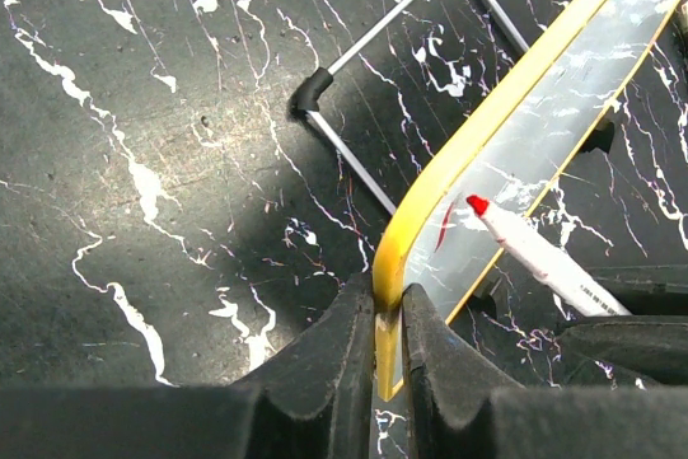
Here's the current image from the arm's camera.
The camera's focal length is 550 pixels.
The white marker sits 45 millimetres from the gripper's fingertips.
